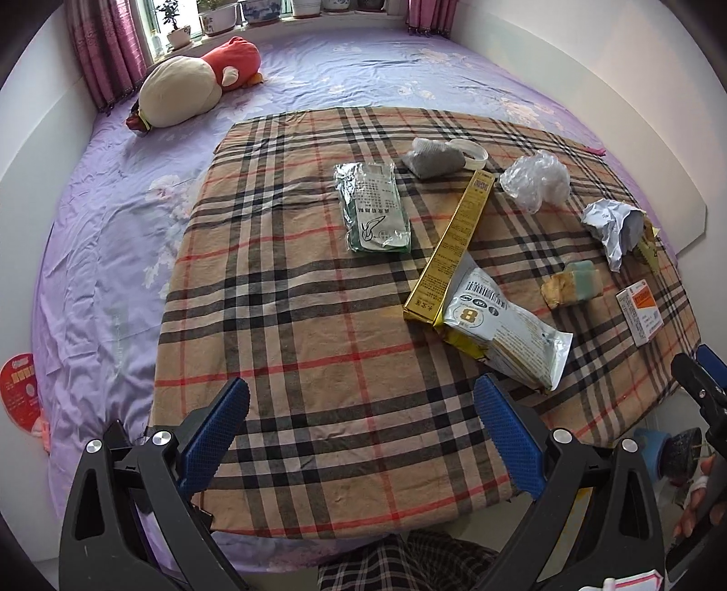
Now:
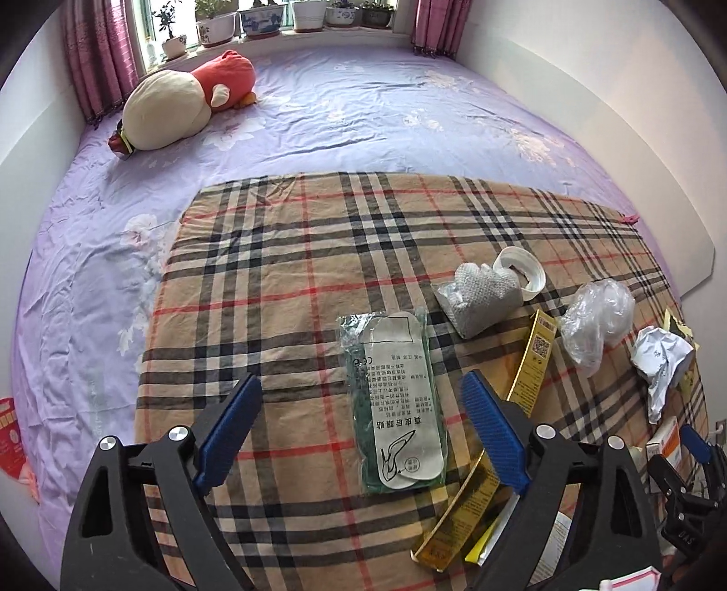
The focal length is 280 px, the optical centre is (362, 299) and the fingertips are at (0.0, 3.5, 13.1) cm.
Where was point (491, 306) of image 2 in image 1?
[436, 156]
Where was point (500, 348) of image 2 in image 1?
[450, 189]
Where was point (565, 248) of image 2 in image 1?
[515, 151]
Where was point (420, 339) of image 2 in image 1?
[389, 177]
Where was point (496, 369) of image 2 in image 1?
[448, 199]
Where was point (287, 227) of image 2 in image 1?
[301, 134]
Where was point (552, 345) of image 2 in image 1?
[492, 188]
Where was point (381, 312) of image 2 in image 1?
[361, 163]
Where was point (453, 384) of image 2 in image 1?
[415, 202]
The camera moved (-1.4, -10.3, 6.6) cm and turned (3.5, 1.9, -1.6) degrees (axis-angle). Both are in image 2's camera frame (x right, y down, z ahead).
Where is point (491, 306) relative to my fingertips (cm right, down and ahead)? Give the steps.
Match in image 1: (436, 156)
Lens distortion: too large to triangulate
Depth ≈ 13.9 cm
Right of the camera ≈ 6.9 cm
Down from the camera ≈ 0.4 cm
From the fingertips = (right, down, depth) - fingertips = (6.9, 0.4, 13.9) - (0.0, 3.5, 13.1) = (6.9, -3.1, 0.8) cm
Between the fingers? no
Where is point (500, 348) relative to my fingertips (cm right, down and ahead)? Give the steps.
Match in image 1: (450, 189)
Lens distortion: too large to triangulate
Depth ≈ 14.8 cm
Right of the camera ≈ 8.1 cm
Down from the camera ≈ 2.9 cm
From the fingertips = (right, down, depth) - fingertips = (8.1, 2.9, 14.8) - (0.0, 3.5, 13.1) = (8.1, -0.6, 1.7) cm
Between the fingers? no
